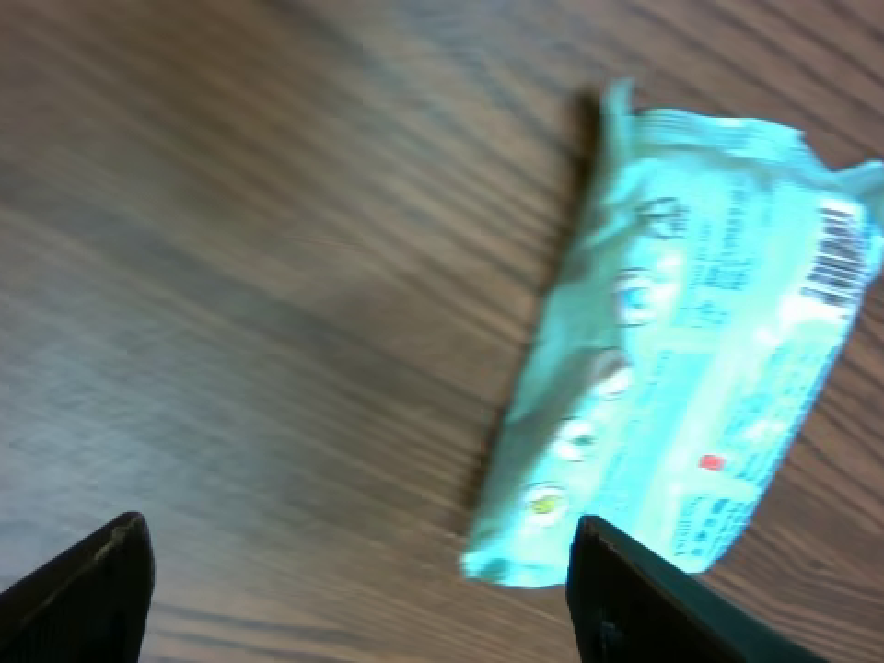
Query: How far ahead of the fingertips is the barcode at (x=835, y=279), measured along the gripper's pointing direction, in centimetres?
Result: 5.5
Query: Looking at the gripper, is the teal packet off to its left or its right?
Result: right
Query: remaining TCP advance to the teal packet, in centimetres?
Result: 5.6
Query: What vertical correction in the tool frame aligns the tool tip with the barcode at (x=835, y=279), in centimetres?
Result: up: 2.6
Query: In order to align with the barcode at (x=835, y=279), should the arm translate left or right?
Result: right
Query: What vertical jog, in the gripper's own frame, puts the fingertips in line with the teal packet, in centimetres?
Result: up: 3.2
